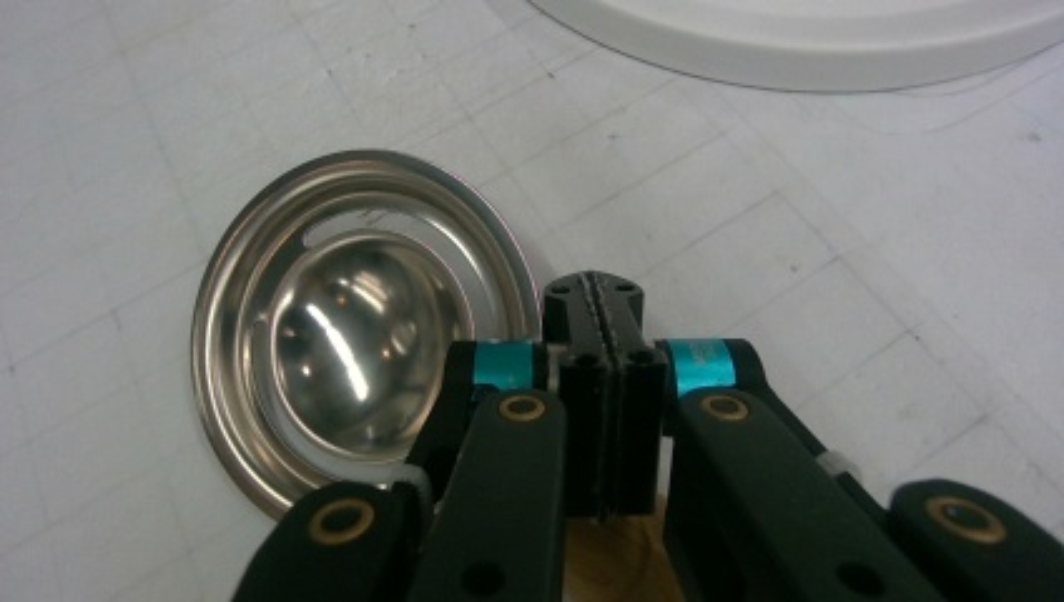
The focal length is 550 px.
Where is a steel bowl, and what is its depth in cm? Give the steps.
Position in the image: (367, 269)
Opposite edges: (213, 443), (473, 192)
Size in pixels = sqrt((473 - 213)**2 + (443 - 192)**2) = 361 px
Physical size ~ 7.3 cm
Depth = focal length * physical size / size in pixels = 550 * 7.3 / 361 = 11.1 cm
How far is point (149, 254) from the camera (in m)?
0.129
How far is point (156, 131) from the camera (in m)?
0.143
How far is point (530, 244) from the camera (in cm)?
11.4
